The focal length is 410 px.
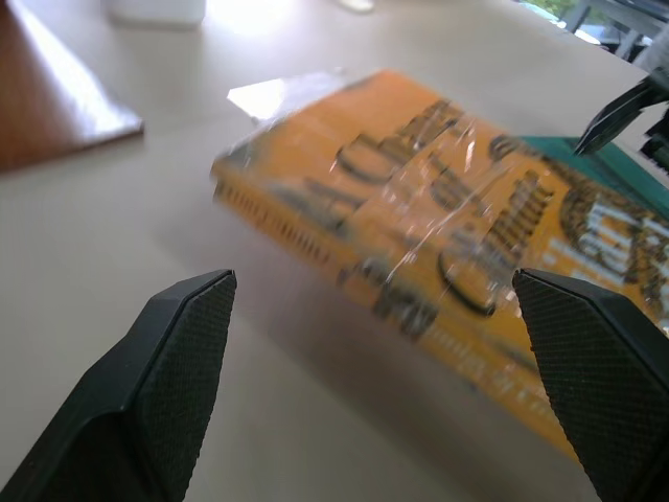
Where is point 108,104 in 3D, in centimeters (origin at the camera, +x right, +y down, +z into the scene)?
(-14.1, -9.3, 25.4)

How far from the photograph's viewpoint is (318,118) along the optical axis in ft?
0.699

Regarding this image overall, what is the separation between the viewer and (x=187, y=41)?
0.334 metres

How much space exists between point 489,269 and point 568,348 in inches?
3.87

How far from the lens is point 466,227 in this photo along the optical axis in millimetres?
190

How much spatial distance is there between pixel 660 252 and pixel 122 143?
0.969ft

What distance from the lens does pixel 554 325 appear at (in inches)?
3.38

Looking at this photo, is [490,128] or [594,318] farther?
[490,128]

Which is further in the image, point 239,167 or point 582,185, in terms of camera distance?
point 582,185

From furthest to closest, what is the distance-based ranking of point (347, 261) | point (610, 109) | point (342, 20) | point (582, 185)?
point (342, 20)
point (610, 109)
point (582, 185)
point (347, 261)

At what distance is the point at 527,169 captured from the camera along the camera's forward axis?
236mm

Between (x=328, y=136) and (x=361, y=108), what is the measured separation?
0.143ft

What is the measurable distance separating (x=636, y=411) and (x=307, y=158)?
15.8cm

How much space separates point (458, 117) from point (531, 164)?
53 mm

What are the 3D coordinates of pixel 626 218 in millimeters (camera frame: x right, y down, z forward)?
(161, -19, 225)

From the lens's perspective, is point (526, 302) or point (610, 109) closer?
point (526, 302)

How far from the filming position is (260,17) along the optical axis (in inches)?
15.66

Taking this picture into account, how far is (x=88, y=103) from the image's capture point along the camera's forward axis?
0.250m

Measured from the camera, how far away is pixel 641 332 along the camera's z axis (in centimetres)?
6.7

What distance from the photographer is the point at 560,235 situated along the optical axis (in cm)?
20.2

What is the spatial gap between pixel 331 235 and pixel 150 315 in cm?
9.6

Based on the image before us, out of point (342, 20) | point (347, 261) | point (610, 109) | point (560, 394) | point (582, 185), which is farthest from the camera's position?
point (342, 20)

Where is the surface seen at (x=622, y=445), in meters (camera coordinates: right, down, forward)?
(0.046, 0.031, 0.065)
